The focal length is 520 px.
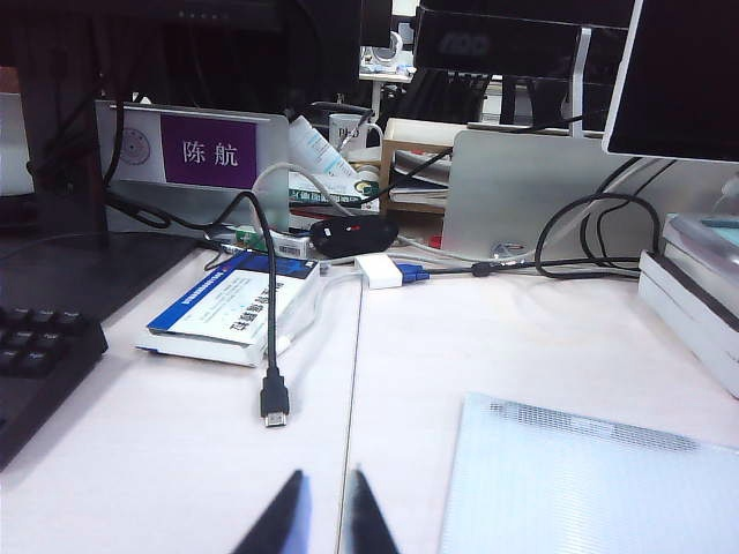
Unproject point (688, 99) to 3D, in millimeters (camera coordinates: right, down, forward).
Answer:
(255, -147, 434)

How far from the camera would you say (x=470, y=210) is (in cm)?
65.1

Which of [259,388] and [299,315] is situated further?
[299,315]

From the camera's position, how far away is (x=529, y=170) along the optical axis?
0.626 metres

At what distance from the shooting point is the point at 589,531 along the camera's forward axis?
0.999 ft

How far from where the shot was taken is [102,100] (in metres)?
0.560

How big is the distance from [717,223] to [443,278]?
0.959 feet

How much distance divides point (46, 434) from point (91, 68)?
13.63 inches

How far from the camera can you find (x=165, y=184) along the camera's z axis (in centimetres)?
62.8

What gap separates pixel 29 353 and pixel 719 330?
551 millimetres

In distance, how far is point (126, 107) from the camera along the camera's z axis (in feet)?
1.928

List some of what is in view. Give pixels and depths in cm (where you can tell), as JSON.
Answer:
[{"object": "loose black cable plug", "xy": [274, 407]}, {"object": "booklet", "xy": [230, 306], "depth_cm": 47.1}, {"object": "bag", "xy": [589, 486], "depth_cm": 33.6}, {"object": "keyboard", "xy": [35, 358], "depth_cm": 35.8}]

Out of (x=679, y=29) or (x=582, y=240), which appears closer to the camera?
(x=679, y=29)

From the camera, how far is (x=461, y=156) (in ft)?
2.047

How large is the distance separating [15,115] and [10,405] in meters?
0.432

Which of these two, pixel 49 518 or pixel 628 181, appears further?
pixel 628 181

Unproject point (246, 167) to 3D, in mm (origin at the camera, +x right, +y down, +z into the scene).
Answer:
(-157, -130, 619)

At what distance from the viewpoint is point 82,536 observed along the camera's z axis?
278 mm
